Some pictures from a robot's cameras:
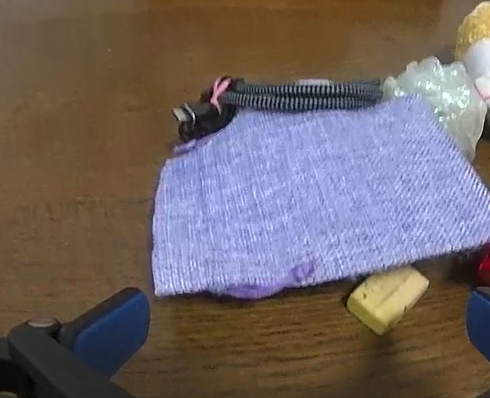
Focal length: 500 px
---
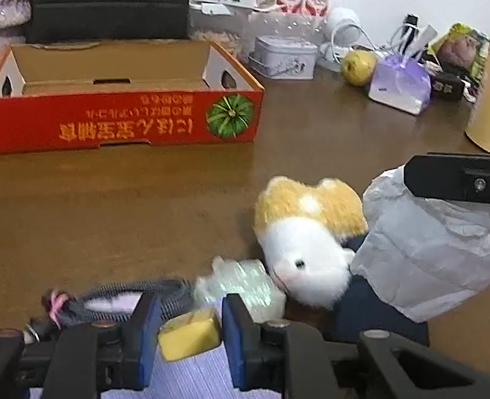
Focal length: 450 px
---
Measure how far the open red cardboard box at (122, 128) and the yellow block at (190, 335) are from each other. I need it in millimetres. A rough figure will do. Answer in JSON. {"value_mm": 401}
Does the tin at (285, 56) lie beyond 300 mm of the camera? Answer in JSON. {"value": true}
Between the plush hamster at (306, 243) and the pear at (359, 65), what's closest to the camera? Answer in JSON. {"value": "plush hamster"}
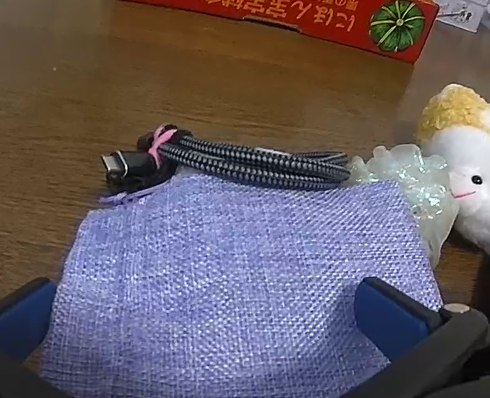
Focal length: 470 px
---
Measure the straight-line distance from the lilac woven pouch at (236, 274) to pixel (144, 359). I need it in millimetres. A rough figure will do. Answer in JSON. {"value_mm": 42}
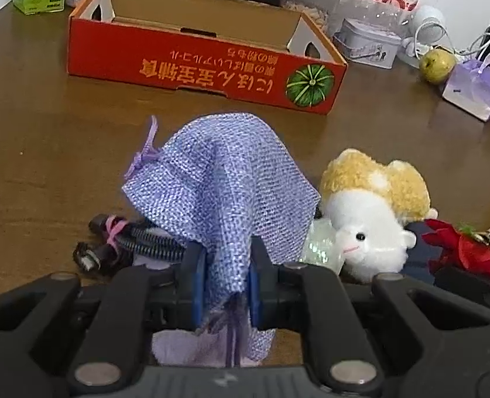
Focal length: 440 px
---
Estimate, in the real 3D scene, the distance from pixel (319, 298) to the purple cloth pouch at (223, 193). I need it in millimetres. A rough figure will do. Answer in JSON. {"value_mm": 68}
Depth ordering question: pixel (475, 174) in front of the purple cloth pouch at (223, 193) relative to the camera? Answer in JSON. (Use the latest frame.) {"value": false}
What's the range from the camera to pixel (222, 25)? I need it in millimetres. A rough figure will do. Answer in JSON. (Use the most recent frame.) {"value_mm": 666}
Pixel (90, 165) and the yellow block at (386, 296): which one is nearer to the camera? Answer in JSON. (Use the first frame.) {"value": "yellow block at (386, 296)"}
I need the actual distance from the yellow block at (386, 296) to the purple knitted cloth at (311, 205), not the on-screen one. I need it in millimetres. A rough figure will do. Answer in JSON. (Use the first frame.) {"value_mm": 50}
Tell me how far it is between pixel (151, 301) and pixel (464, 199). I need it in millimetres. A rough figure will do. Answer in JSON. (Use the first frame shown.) {"value_mm": 142}
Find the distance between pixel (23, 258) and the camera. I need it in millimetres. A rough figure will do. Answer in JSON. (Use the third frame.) {"value_mm": 185}
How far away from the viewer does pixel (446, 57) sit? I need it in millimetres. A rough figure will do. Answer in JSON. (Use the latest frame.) {"value_mm": 732}
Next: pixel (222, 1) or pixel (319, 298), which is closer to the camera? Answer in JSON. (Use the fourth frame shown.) {"value": "pixel (319, 298)"}
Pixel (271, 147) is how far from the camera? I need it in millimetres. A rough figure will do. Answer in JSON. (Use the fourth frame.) {"value_mm": 183}
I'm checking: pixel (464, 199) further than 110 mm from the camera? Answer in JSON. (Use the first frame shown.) {"value": true}
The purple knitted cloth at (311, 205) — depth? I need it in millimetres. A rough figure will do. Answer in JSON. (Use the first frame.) {"value_mm": 200}
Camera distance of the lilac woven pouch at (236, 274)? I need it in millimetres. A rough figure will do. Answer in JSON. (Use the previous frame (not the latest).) {"value_mm": 153}
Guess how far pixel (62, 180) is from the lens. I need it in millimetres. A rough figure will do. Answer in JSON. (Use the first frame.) {"value_mm": 268}
